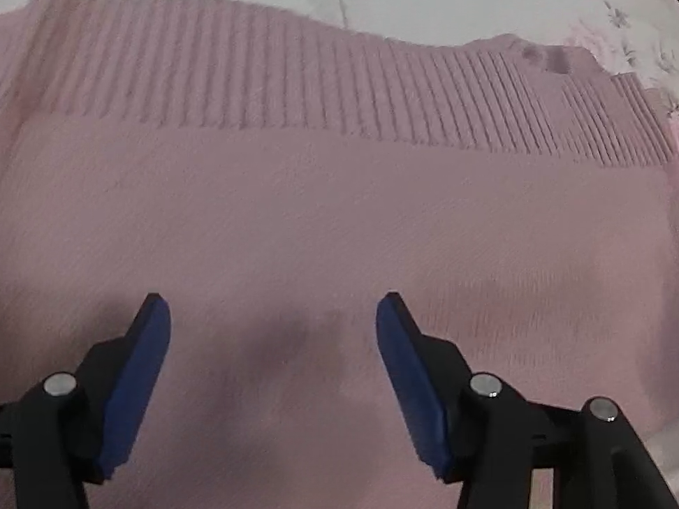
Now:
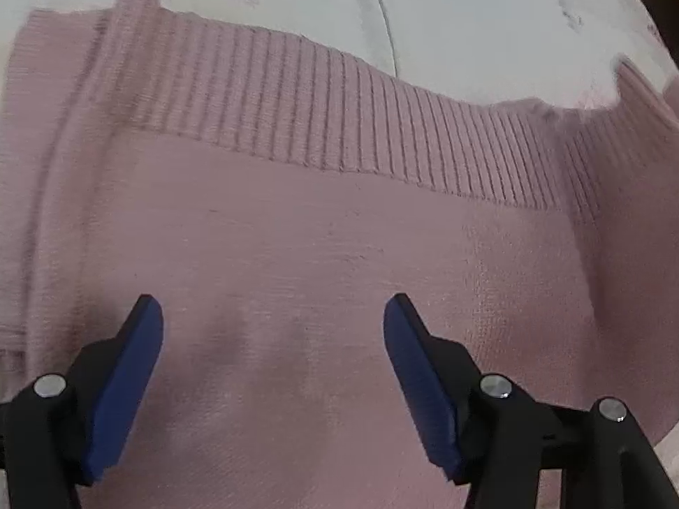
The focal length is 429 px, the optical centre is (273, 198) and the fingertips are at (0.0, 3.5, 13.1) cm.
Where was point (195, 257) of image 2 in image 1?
[99, 234]
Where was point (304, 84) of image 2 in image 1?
[224, 45]
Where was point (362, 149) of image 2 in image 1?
[288, 102]
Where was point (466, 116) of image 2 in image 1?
[424, 59]
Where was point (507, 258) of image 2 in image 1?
[484, 209]
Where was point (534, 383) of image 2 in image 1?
[525, 351]
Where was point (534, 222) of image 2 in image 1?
[514, 167]
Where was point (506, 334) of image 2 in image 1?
[488, 295]
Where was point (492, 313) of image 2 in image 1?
[469, 272]
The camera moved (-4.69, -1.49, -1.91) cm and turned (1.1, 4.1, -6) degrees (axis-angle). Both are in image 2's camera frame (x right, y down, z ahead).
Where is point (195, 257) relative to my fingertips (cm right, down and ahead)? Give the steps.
Match in image 1: (99, 234)
Lens distortion: small
Without the rotation = (99, 234) rotated by (-1.1, -4.1, 6) degrees = (58, 223)
Disparity in x = 58 - 195 = -137 px
Pixels from centre = 58 - 273 = -215 px
Depth = (focal length * move right - pixels from centre * move ahead) / disparity = (429 * (-4.69) - (-215) * (-1.91)) / (-137) = (-2012.01 - 410.65) / (-137) = -2422.66 / (-137) = 17.7 cm
Right of the camera = (x - centre x) * depth / focal length = (195 - 273) * 17.7 / 429 = -3.2 cm
Down from the camera = (y - centre y) * depth / focal length = (257 - 198) * 17.7 / 429 = 2.4 cm
Offset = (right, down, depth) - fingertips = (-3.2, 2.4, 17.7) - (0.0, 3.5, 13.1) = (-3.2, -1.1, 4.6) cm
Between the fingers? no
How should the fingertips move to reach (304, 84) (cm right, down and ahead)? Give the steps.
Match in image 1: (224, 45)
Lens distortion: small
Without the rotation = (224, 45) rotated by (-1.1, -4.1, 6) degrees = (209, 47)
Disparity in x = 209 - 304 = -95 px
Pixels from centre = 209 - 273 = -64 px
Depth = (focal length * move right - pixels from centre * move ahead) / disparity = (429 * (-4.69) - (-64) * (-1.91)) / (-95) = (-2012.01 - 122.24) / (-95) = -2134.25 / (-95) = 22.5 cm
Right of the camera = (x - centre x) * depth / focal length = (304 - 273) * 22.5 / 429 = 1.6 cm
Down from the camera = (y - centre y) * depth / focal length = (84 - 198) * 22.5 / 429 = -6.0 cm
Offset = (right, down, depth) - fingertips = (1.6, -6.0, 22.5) - (0.0, 3.5, 13.1) = (1.6, -9.5, 9.4) cm
Between the fingers? no
